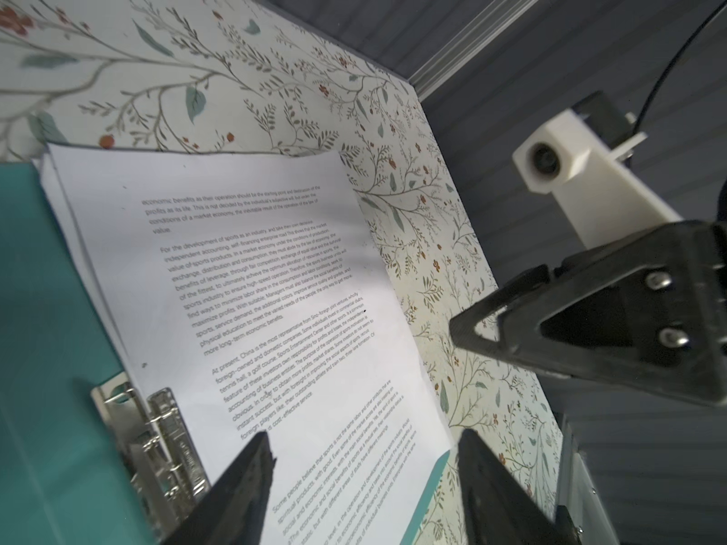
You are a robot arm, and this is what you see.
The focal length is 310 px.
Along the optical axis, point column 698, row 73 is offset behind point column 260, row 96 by 15.8 cm.
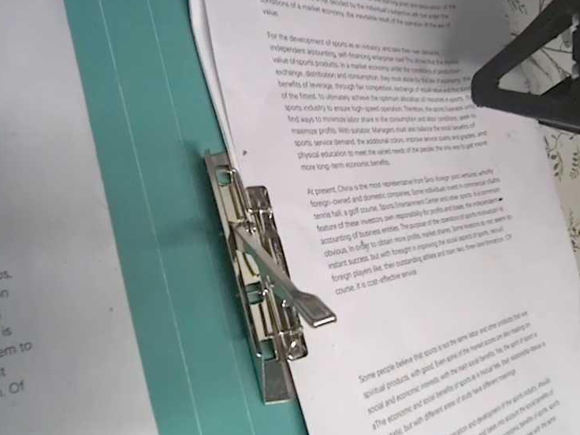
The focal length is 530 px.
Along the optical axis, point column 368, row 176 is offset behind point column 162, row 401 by 8.7 cm.
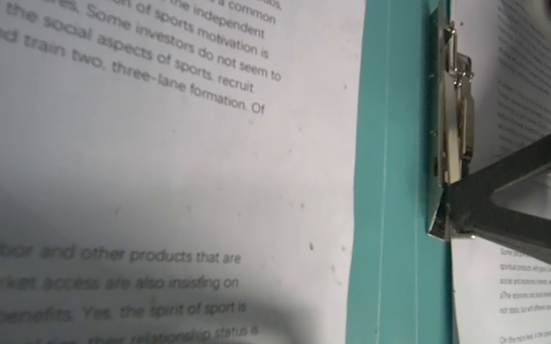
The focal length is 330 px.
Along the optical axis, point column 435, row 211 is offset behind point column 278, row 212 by 2.6 cm.
